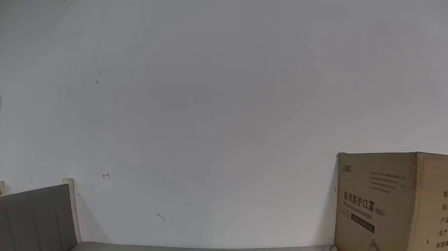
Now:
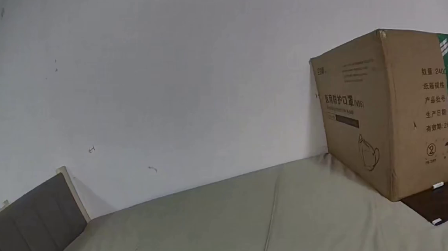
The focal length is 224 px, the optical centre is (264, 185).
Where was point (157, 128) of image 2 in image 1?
[177, 180]
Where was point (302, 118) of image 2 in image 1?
[317, 208]
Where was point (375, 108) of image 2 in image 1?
[395, 221]
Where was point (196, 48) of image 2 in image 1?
[237, 115]
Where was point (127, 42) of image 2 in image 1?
[173, 85]
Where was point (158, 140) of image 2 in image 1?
[175, 191]
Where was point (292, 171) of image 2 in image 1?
out of view
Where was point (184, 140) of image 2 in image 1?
[200, 199]
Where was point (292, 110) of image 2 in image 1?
[310, 199]
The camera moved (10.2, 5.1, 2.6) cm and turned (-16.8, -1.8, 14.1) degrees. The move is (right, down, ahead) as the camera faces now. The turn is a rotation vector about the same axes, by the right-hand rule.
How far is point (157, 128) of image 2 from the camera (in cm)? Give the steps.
Match in image 1: (177, 180)
Lens distortion: too large to triangulate
Estimated depth ≈ 101.8 cm
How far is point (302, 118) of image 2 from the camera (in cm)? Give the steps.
Match in image 1: (317, 208)
Lens distortion: small
Corrected for the turn = (317, 208) rotated by (16.8, 1.8, -14.1) degrees = (322, 127)
Disparity in x = 322 - 302 = 20 px
Pixels from centre = 322 - 264 = 58 px
Depth = (focal length * move right - pixels from centre * move ahead) / disparity = (224 * 10.2 - 58 * 2.6) / 20 = (2284.8 - 150.8) / 20 = 2134 / 20 = 106.7 cm
